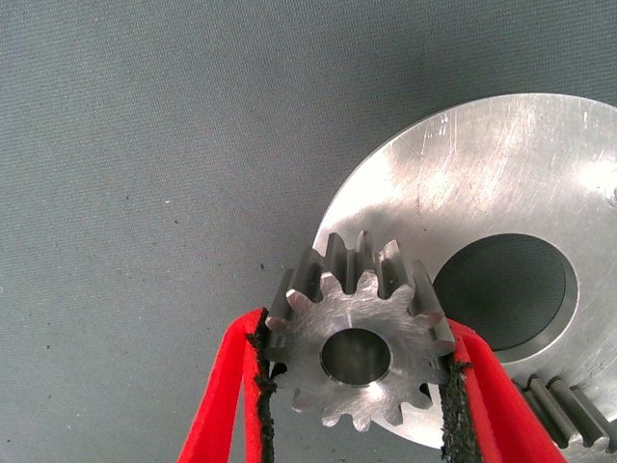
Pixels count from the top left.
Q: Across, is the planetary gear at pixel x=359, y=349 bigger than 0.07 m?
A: no
